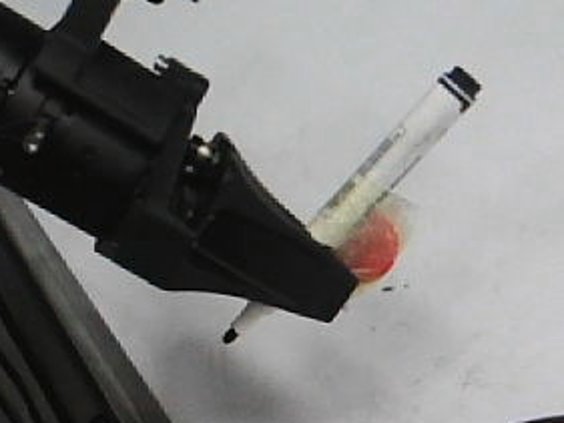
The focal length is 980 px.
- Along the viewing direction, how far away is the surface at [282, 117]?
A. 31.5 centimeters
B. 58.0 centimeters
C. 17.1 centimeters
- B.
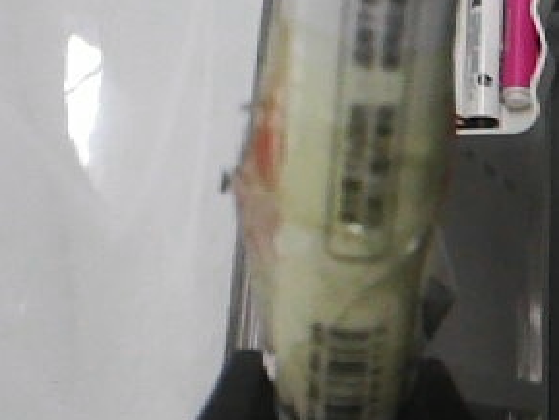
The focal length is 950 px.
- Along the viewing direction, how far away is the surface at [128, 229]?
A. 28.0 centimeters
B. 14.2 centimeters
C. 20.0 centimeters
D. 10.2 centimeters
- A.
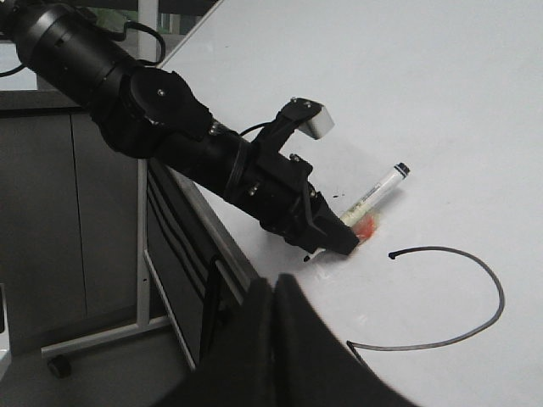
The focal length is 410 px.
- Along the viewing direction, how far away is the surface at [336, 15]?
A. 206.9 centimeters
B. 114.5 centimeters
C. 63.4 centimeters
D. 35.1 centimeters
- C.
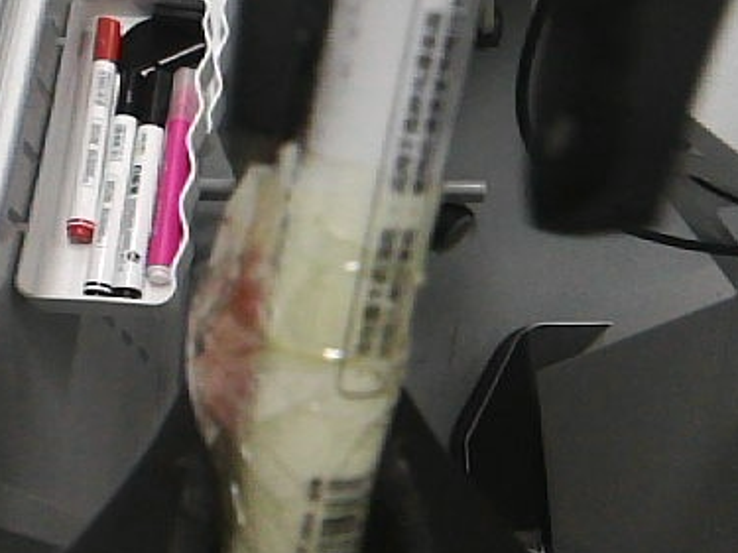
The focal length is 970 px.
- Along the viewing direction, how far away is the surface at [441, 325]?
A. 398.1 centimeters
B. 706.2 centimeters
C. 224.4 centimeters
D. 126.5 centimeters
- D.
